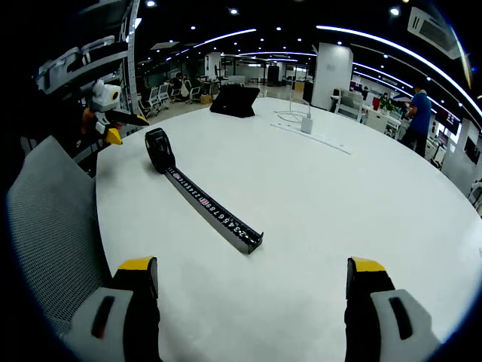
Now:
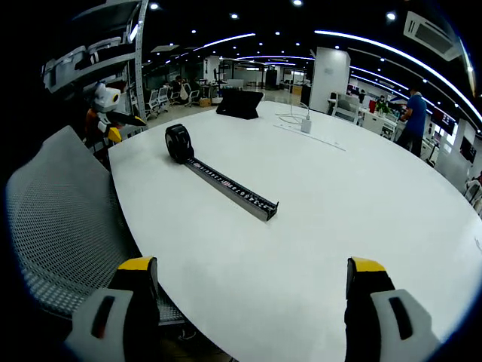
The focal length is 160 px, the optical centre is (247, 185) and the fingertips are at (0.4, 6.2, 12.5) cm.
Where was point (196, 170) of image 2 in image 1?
[175, 183]
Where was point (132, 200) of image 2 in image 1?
[111, 212]
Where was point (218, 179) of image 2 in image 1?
[197, 193]
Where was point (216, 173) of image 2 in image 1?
[195, 188]
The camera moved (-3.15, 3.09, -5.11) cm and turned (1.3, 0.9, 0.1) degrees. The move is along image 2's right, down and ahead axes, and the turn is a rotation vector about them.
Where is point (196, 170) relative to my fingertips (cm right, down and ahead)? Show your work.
Match in image 1: (175, 183)
Lens distortion: too large to triangulate
Depth by eye ≈ 32.7 cm
Right of the camera ≈ -10.7 cm
Down from the camera ≈ -3.1 cm
From the fingertips = (right, down, depth) - fingertips = (-10.7, -3.1, 32.7) - (0.4, 6.2, 12.5) = (-11.1, -9.3, 20.2) cm
Between the fingers? no
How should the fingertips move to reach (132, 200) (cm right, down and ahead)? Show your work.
Match in image 1: (111, 212)
Lens distortion: too large to triangulate
Depth by eye ≈ 25.7 cm
Right of the camera ≈ -22.6 cm
Down from the camera ≈ 3.0 cm
From the fingertips = (right, down, depth) - fingertips = (-22.6, 3.0, 25.7) - (0.4, 6.2, 12.5) = (-23.0, -3.2, 13.2) cm
Between the fingers? no
